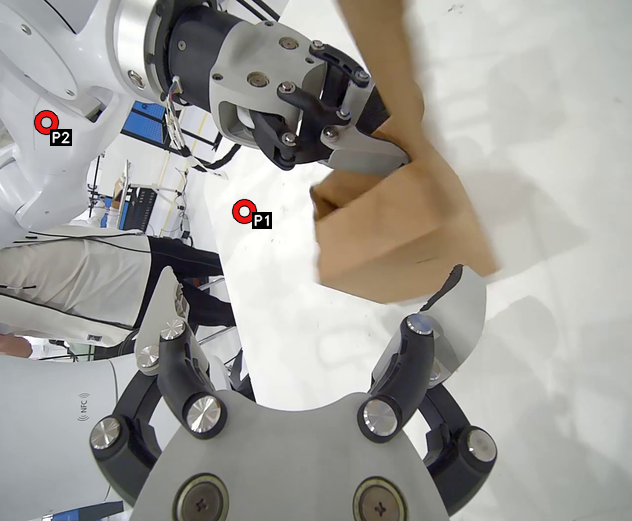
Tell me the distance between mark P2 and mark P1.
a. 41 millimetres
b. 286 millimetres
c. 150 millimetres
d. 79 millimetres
b
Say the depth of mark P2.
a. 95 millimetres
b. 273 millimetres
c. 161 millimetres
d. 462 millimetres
c
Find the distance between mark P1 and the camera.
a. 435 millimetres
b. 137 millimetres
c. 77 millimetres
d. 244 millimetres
a
